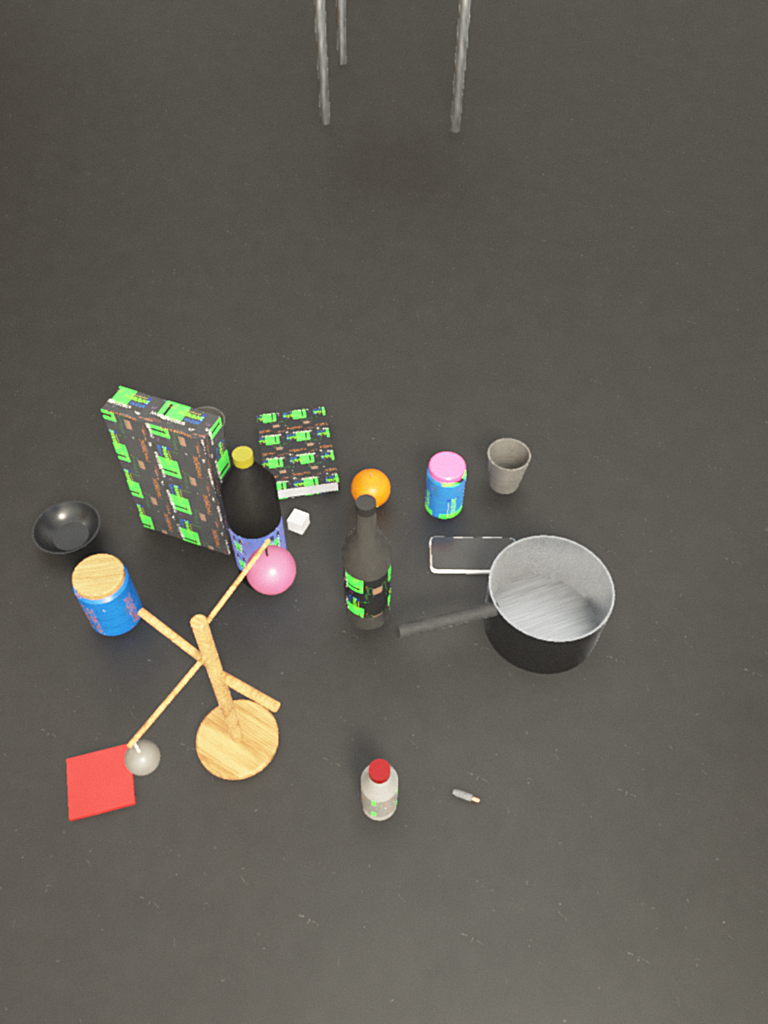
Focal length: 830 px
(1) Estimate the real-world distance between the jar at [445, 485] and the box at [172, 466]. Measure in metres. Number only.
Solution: 0.47
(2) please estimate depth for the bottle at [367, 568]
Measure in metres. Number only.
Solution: 1.27
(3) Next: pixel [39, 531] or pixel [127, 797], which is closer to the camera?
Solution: pixel [127, 797]
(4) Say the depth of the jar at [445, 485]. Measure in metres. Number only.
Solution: 1.48
